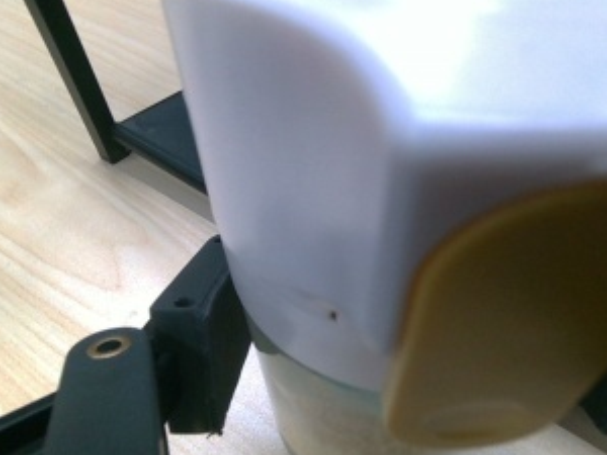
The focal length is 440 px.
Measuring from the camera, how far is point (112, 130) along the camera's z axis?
202mm

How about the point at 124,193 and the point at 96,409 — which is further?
the point at 124,193

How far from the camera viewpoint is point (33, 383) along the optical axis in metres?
0.138

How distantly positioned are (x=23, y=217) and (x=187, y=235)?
0.069m

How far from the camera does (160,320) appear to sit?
0.240ft

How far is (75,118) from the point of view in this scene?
0.780 ft

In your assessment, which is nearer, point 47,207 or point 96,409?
point 96,409

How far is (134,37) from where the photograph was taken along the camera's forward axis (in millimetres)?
300

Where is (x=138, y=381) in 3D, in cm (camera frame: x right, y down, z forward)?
(-2.2, 2.0, 6.1)

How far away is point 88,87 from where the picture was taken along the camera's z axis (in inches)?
7.39

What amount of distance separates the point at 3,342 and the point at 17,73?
0.193 metres

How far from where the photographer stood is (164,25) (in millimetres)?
312

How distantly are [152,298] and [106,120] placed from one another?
0.291 feet

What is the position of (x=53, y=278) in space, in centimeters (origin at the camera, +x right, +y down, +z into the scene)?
(-8.8, 1.8, 16.5)

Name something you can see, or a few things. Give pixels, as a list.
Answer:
- white lid (326,168)

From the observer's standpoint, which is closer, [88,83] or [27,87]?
[88,83]

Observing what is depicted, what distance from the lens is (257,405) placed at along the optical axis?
4.83 inches
